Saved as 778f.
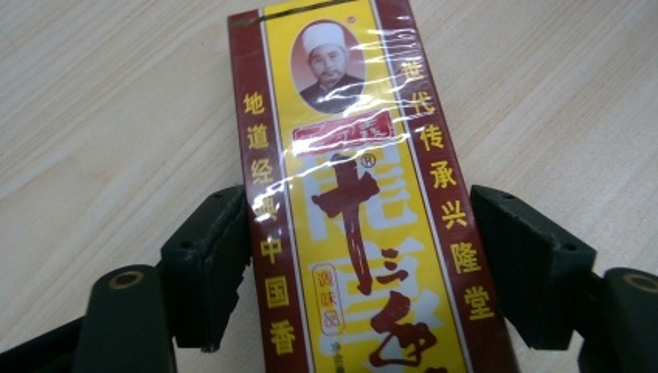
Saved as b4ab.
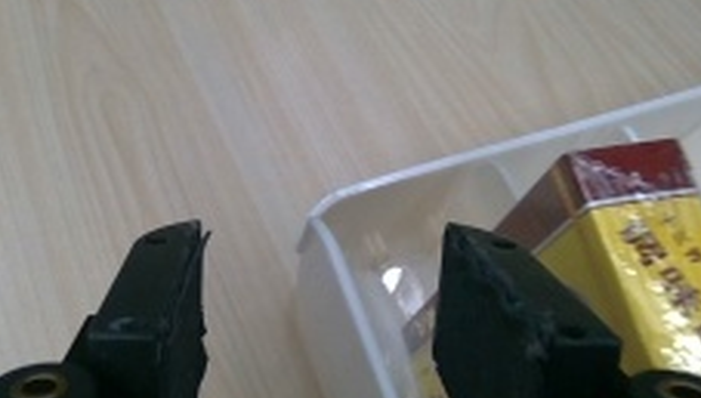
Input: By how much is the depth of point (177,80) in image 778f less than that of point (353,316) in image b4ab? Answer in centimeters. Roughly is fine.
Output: 6 cm
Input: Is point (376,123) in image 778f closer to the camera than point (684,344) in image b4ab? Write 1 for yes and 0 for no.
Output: 1
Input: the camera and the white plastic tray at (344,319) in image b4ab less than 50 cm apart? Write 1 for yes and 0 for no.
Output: 1
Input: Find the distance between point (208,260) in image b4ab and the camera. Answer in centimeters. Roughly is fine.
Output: 24 cm
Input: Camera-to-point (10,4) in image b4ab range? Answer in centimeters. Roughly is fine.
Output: 27 cm
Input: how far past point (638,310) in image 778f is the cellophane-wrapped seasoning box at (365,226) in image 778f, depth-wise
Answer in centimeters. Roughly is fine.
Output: 4 cm
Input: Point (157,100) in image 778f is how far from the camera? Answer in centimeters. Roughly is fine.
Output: 14 cm
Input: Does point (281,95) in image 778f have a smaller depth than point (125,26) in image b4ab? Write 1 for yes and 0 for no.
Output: 1
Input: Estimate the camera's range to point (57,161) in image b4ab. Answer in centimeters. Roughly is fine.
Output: 24 cm
